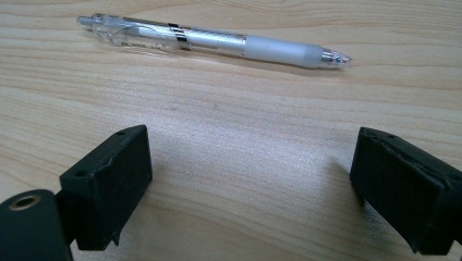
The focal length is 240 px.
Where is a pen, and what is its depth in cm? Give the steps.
Position in the image: (218, 42)
Endpoints: (81, 25), (348, 63)
Apparent size = √((348 − 81)² + (63 − 25)²) = 270 px
Actual size ≈ 14.8 cm
Distance from the camera = focal length × actual size ÷ apparent size = 240 × 14.8 ÷ 270 = 13.2 cm
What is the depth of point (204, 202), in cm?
9.5
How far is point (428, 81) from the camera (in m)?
0.122
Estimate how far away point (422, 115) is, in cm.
11.3
